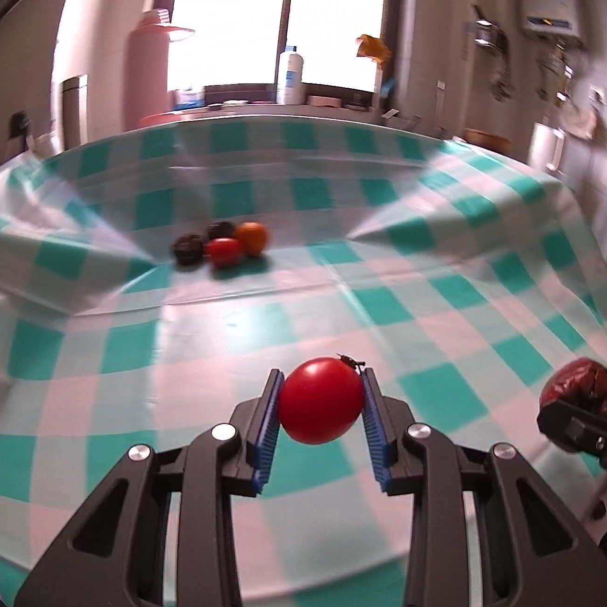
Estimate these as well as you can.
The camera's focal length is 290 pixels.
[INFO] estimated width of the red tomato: 3.5 cm
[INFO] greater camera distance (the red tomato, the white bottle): the white bottle
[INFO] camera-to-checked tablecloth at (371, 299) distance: 28.1 cm
